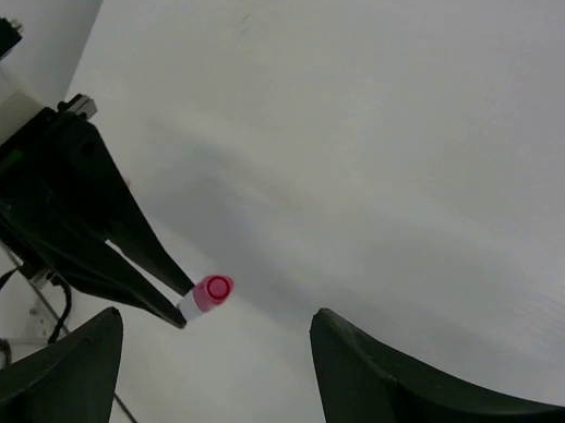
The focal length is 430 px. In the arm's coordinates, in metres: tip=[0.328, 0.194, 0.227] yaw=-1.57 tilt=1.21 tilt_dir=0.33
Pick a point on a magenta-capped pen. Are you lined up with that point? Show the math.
Magenta-capped pen: pixel (211, 292)
Where the gripper would land if lowered vertically: (419, 335)
Offset right in the image ≈ -0.022 m
Offset up in the image ≈ 0.013 m
Image right, in the arm's axes = (cos(yaw), sin(yaw)) = (cos(-1.57), sin(-1.57)) = (0.001, -1.000)
Image up, in the arm's axes = (-sin(yaw), cos(yaw)) = (1.000, 0.001)
Move = offset right × image right + offset up × image up = -0.022 × (0.001, -1.000) + 0.013 × (1.000, 0.001) = (0.013, 0.022) m
Target = tip + move = (0.328, 0.194) + (0.013, 0.022) = (0.341, 0.216) m
Length of the move = √(0.013² + 0.022²) = 0.026 m
Lined up (within 0.02 m)? 0.026 ≥ 0.02, so no
